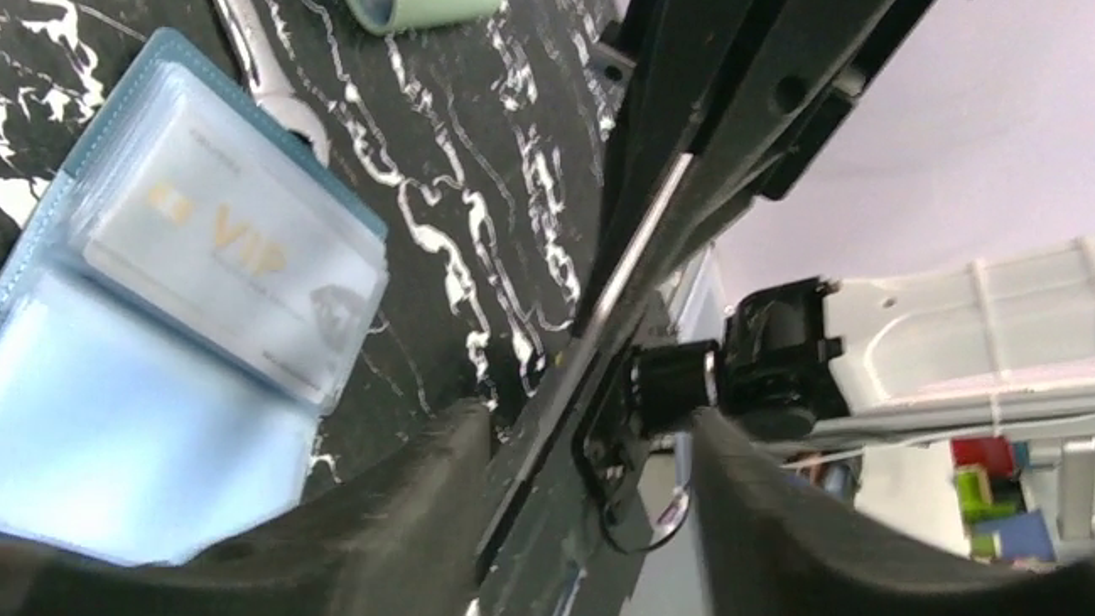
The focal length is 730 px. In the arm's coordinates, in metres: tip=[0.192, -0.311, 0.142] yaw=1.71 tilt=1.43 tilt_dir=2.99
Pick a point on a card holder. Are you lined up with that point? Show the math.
Card holder: pixel (137, 383)
Going straight down, the gripper lands at: (183, 466)
Offset right in the image ≈ -0.017 m
Offset up in the image ≈ 0.020 m
Image right, in the arm's axes = (cos(yaw), sin(yaw)) = (cos(1.71), sin(1.71)) = (-0.139, 0.990)
Image up, in the arm's axes = (-sin(yaw), cos(yaw)) = (-0.990, -0.139)
Move = offset right * image right + offset up * image up = -0.017 * (-0.139, 0.990) + 0.020 * (-0.990, -0.139) = (-0.017, -0.020) m
New position = tip + move = (0.192, -0.311) + (-0.017, -0.020) = (0.175, -0.331) m
Distance to move = sqrt((-0.017)^2 + (-0.020)^2) = 0.026 m
Lined up (within 0.02 m)? 0.026 >= 0.02, so no
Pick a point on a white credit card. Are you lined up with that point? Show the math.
White credit card: pixel (216, 235)
Going straight down, the gripper lands at: (183, 466)
Offset right in the image ≈ -0.011 m, after correcting for the viewing angle (in raw pixels, the point is right of the landing spot)
Offset up in the image ≈ 0.065 m
Image right, in the arm's axes = (cos(yaw), sin(yaw)) = (cos(1.71), sin(1.71)) = (-0.139, 0.990)
Image up, in the arm's axes = (-sin(yaw), cos(yaw)) = (-0.990, -0.139)
Move = offset right * image right + offset up * image up = -0.011 * (-0.139, 0.990) + 0.065 * (-0.990, -0.139) = (-0.063, -0.020) m
New position = tip + move = (0.192, -0.311) + (-0.063, -0.020) = (0.129, -0.331) m
Distance to move = sqrt((-0.063)^2 + (-0.020)^2) = 0.066 m
Lined up (within 0.02 m)? 0.066 >= 0.02, so no
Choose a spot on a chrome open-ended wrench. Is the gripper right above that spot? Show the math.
Chrome open-ended wrench: pixel (237, 7)
Going straight down, the gripper lands at: (183, 466)
Offset right in the image ≈ -0.011 m, after correcting for the viewing angle (in raw pixels, the point is right of the landing spot)
Offset up in the image ≈ 0.159 m
Image right, in the arm's axes = (cos(yaw), sin(yaw)) = (cos(1.71), sin(1.71)) = (-0.139, 0.990)
Image up, in the arm's axes = (-sin(yaw), cos(yaw)) = (-0.990, -0.139)
Move = offset right * image right + offset up * image up = -0.011 * (-0.139, 0.990) + 0.159 * (-0.990, -0.139) = (-0.156, -0.033) m
New position = tip + move = (0.192, -0.311) + (-0.156, -0.033) = (0.036, -0.344) m
Distance to move = sqrt((-0.156)^2 + (-0.033)^2) = 0.159 m
Lined up (within 0.02 m)? 0.159 >= 0.02, so no
